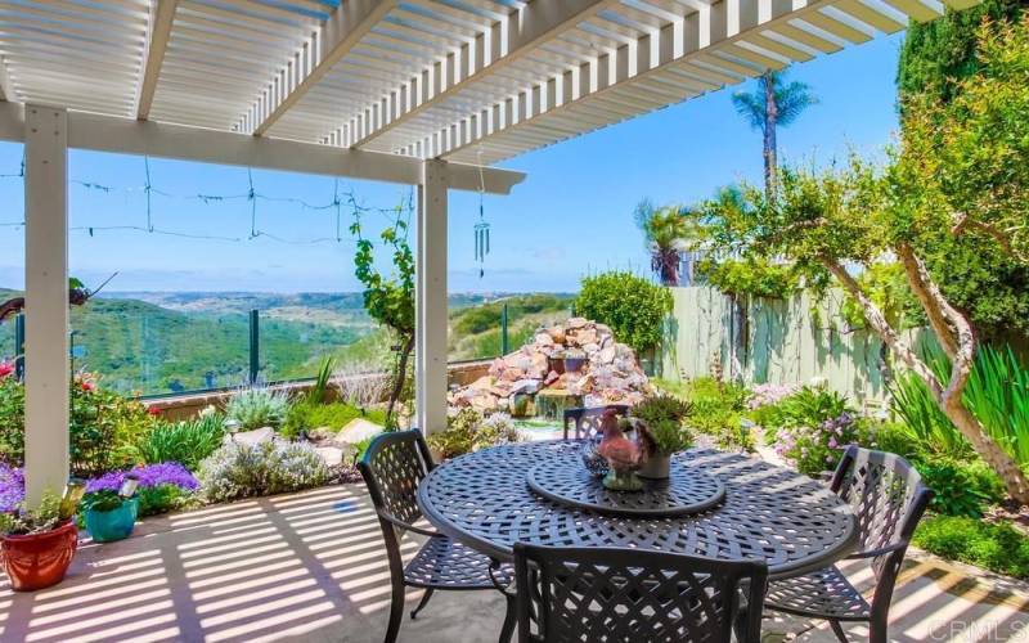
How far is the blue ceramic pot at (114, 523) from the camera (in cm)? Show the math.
Endpoints: (85, 528), (137, 515)
Physical size ≈ 31.9 cm
Apparent size = √((137 - 85)² + (528 - 515)²) = 54 px
Focal length ≈ 600 px
Distance = focal length · physical size / apparent size = 600 · 31.9 / 54 = 354.4 cm
